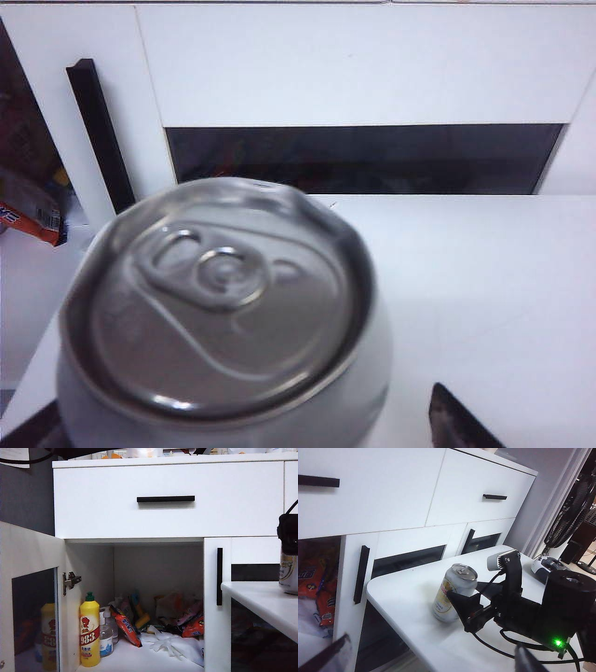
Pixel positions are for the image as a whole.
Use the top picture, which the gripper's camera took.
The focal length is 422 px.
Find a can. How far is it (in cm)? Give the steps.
Pixel: (224, 309)
Edge pixels: (60, 313), (386, 313)
Apparent span = 386 - 60 = 326 px
Real span ~ 15.8 cm
Distance = focal length * real span / apparent span = 422 * 15.8 / 326 = 20.5 cm
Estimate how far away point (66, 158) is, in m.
0.275
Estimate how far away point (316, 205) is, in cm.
26.3
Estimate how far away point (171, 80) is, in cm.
24.4
